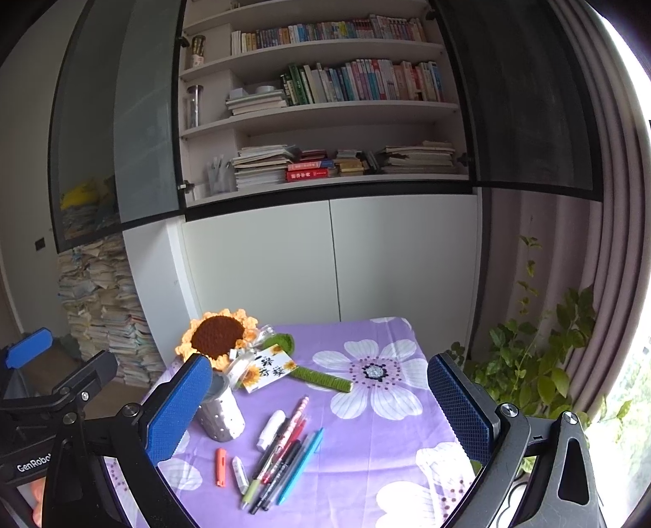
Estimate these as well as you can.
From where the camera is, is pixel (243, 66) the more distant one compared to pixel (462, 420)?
Yes
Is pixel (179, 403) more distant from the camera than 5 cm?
Yes
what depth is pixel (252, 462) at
I'd estimate 27.8 cm.
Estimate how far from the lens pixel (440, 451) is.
I'd say 26.4 cm.
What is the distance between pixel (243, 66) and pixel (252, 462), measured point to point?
About 117.1 cm apart.
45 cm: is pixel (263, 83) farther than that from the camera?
Yes
